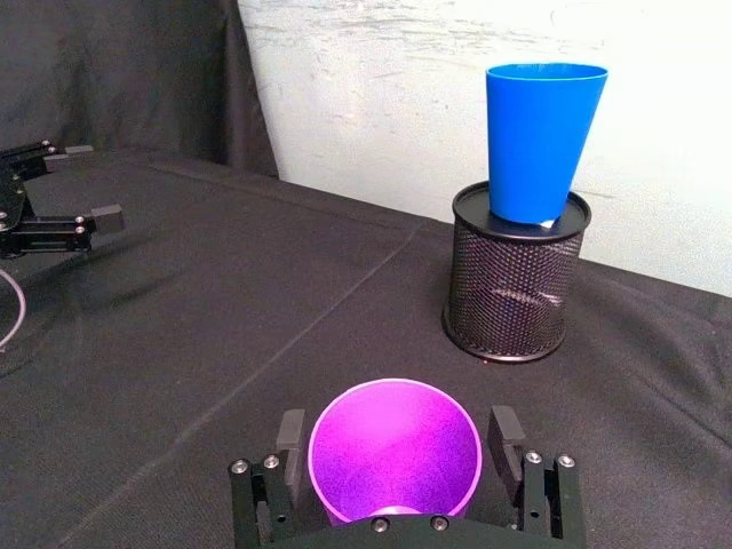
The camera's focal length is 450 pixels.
the blue cup at (540,140) grasp width (centimeters): 5
which farther the blue cup at (540,140) or the purple cup at (397,450): blue cup
real length of the blue cup at (540,140) (centimeters): 10
